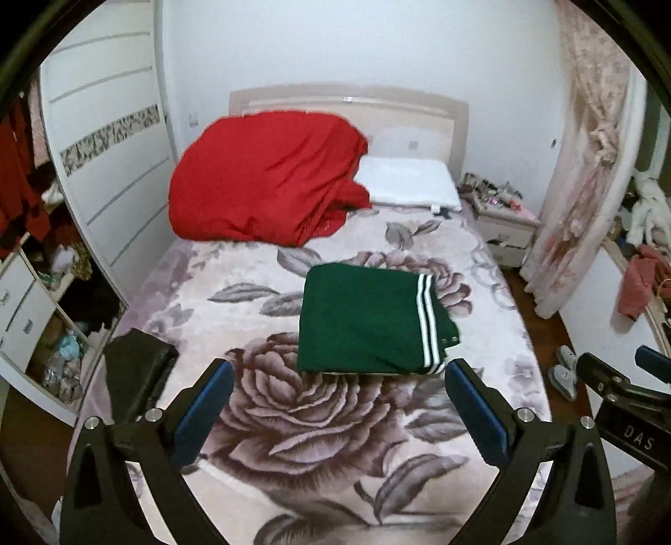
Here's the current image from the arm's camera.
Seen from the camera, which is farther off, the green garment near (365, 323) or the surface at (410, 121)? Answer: The surface at (410, 121)
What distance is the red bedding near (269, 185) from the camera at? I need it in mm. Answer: Around 894mm
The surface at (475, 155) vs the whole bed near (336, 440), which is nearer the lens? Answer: The whole bed near (336, 440)
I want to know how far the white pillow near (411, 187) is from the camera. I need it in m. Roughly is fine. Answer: Around 1.11m
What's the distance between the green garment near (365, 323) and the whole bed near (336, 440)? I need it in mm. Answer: Around 257mm
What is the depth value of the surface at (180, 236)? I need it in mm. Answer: Around 967mm
